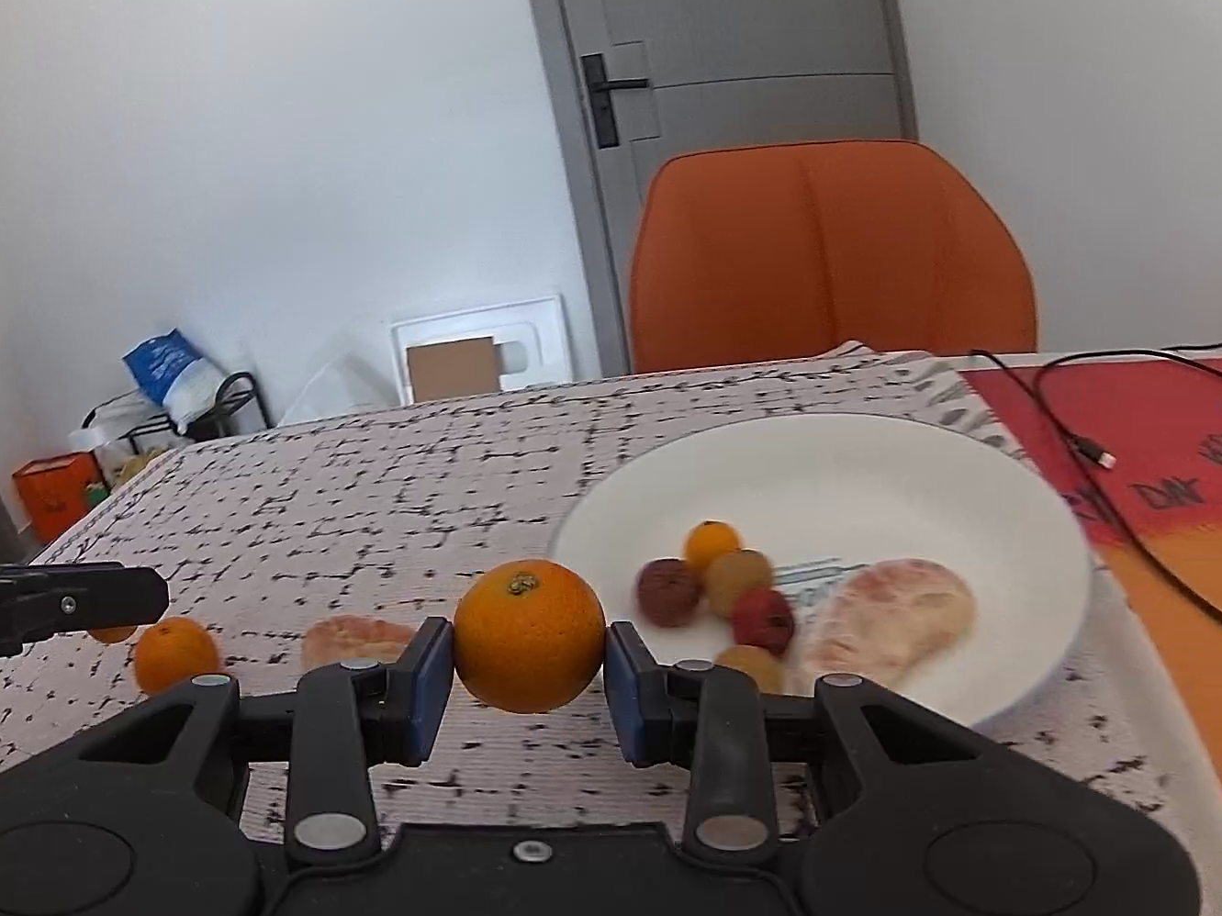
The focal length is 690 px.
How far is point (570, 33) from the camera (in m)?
1.396
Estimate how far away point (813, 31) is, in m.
1.294
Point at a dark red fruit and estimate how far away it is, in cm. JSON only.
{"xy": [760, 616], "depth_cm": 22.3}
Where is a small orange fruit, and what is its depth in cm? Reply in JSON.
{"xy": [531, 624], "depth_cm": 13.2}
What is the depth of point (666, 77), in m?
1.414
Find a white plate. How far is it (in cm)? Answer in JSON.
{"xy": [832, 496], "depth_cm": 29.6}
